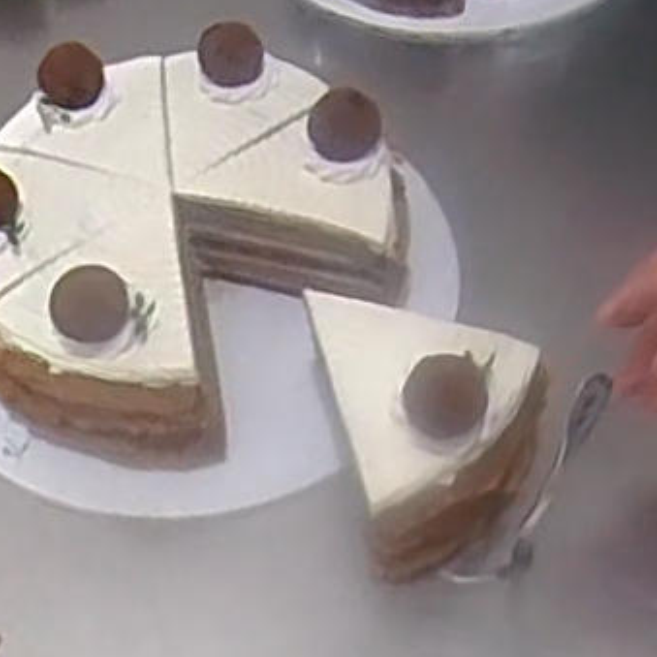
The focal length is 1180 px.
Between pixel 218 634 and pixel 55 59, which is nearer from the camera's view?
pixel 218 634

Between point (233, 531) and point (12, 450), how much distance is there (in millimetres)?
87

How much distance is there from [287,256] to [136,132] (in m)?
0.076

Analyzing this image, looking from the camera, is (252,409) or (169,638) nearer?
(169,638)

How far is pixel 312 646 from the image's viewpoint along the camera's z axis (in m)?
0.396

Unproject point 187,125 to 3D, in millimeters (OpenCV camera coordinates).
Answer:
(-55, -79, 453)

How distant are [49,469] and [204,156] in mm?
128

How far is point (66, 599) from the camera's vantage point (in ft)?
1.323

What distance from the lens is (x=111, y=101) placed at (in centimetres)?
45.8

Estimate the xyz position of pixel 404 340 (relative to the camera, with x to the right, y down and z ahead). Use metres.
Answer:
(0.025, 0.004, 0.388)

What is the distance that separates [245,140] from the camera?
0.449m

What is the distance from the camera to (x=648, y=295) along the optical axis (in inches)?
13.29

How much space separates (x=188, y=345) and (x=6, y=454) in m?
0.086

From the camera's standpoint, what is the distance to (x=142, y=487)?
16.71 inches

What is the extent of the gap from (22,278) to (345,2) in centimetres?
24.3

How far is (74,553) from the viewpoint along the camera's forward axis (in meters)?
0.413

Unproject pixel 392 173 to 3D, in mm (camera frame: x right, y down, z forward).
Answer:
(24, -59, 446)

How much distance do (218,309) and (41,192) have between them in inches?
3.45

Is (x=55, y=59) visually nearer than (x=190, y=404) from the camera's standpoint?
No

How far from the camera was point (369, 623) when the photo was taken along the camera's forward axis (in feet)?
1.305

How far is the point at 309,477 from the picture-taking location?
1.392 feet
